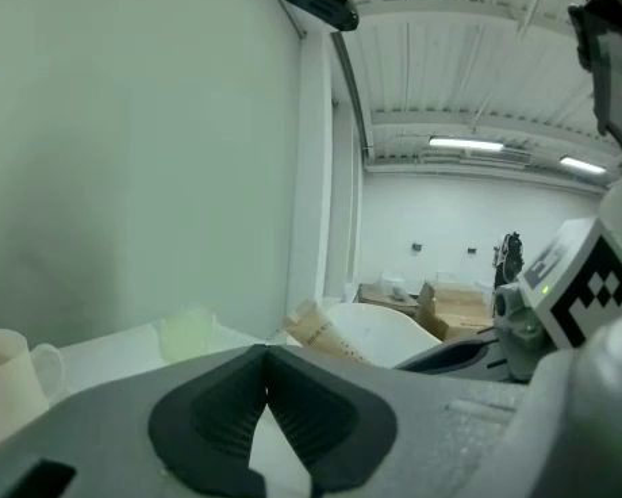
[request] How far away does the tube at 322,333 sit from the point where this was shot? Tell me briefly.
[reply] Looks like 20 centimetres.
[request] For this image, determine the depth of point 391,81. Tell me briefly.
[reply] About 208 centimetres.
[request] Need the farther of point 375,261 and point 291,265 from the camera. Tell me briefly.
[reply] Point 375,261, I'd say.
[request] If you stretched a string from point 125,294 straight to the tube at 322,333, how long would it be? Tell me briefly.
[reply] 42 centimetres or so.
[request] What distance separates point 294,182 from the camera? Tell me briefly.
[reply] Depth: 120 centimetres.
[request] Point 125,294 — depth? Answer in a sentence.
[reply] It's about 32 centimetres away.
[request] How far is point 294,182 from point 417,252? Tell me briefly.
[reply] Around 363 centimetres.
